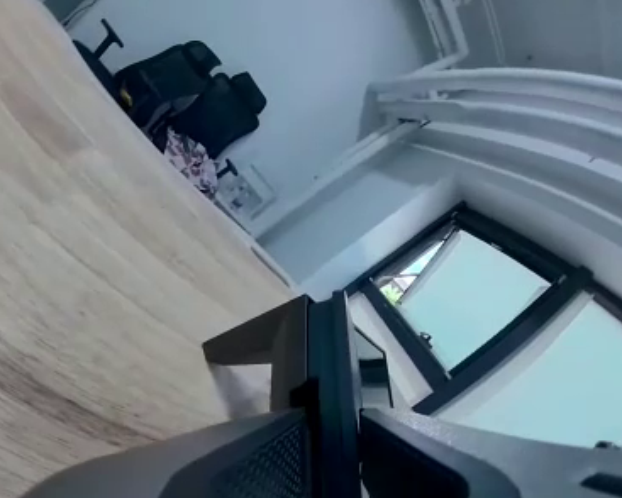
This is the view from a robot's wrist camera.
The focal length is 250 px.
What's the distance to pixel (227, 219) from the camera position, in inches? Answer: approximately 18 inches
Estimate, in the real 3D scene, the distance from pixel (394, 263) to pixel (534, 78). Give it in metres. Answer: approximately 1.27 metres
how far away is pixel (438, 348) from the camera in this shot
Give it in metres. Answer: approximately 1.36 metres
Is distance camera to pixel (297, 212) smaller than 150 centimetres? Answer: no
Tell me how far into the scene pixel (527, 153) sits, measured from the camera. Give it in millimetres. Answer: approximately 1085 millimetres
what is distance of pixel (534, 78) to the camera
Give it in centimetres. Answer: approximately 78 centimetres
